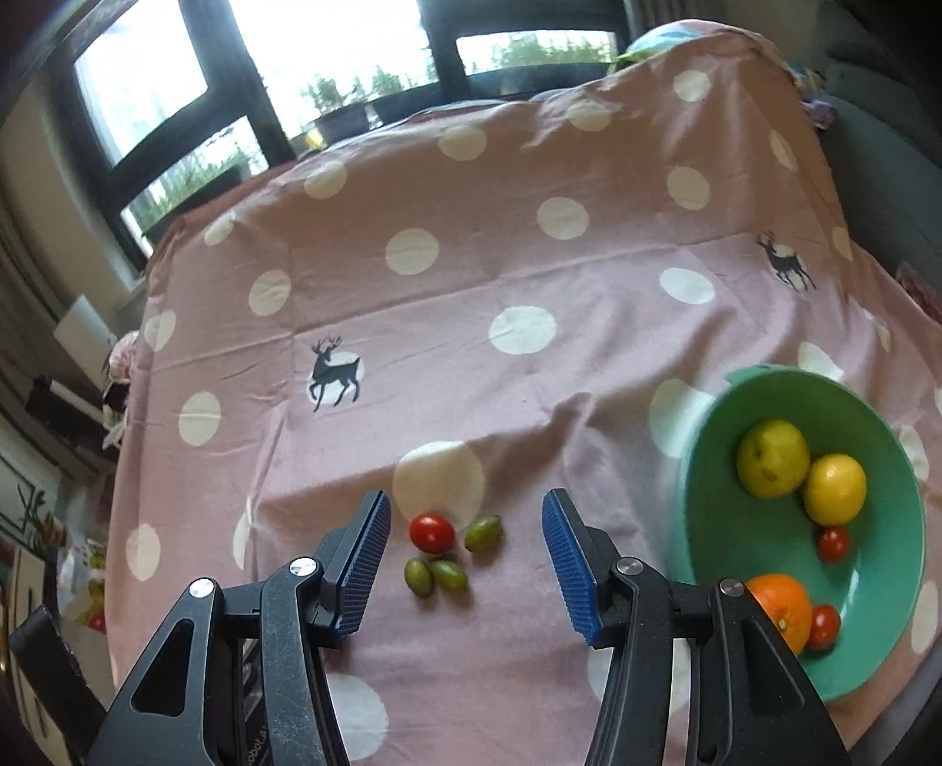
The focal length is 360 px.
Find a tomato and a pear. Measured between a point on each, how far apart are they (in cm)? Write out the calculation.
Tomato: pixel (433, 532), depth ≈ 22.8 cm
Pear: pixel (773, 459), depth ≈ 16.4 cm
Difference across the image ≈ 21.7 cm
Depth difference = 22.8 − 16.4 = 6.4 cm
Total distance = √(difference across the image² + depth difference²) = √(21.7² + 6.4²) = 22.6 cm
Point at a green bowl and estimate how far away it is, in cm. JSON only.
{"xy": [695, 459], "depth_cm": 15.8}
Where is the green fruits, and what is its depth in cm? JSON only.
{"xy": [448, 574], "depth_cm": 21.2}
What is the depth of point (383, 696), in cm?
17.7
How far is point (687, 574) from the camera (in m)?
0.122
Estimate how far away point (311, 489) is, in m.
0.260
